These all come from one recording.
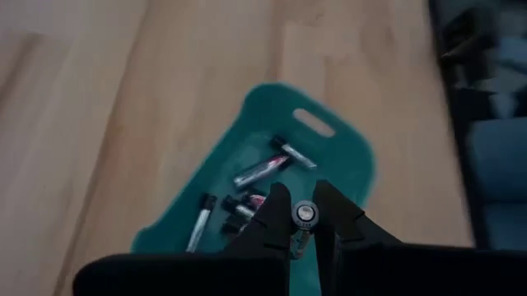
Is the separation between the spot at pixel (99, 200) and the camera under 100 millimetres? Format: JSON {"result": false}
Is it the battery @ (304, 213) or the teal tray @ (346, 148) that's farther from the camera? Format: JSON {"result": "teal tray"}
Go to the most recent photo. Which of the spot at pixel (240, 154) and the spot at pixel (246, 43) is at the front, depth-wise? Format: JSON {"result": "spot at pixel (240, 154)"}
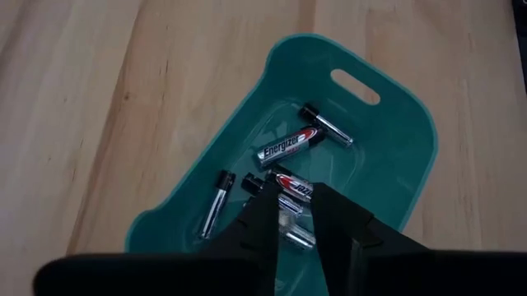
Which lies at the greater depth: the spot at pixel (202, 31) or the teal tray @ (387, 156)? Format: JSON {"result": "spot at pixel (202, 31)"}
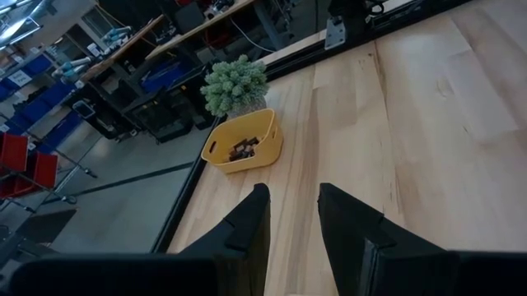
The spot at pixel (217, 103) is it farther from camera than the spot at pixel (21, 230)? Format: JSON {"result": false}
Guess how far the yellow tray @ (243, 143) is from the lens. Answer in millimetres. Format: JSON {"result_mm": 556}
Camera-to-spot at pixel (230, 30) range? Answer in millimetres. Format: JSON {"result_mm": 3022}
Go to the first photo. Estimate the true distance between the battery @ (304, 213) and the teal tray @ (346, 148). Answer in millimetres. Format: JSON {"result_mm": 129}
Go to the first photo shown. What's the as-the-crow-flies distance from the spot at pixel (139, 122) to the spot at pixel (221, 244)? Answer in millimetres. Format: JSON {"result_mm": 118}
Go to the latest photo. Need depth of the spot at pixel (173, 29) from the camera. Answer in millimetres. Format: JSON {"result_mm": 3056}
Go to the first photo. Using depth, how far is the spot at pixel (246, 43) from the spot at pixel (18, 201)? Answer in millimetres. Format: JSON {"result_mm": 226}
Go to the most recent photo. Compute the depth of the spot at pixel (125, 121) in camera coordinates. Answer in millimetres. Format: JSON {"result_mm": 3698}
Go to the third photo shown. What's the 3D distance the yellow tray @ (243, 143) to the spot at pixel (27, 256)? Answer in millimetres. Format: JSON {"result_mm": 2526}
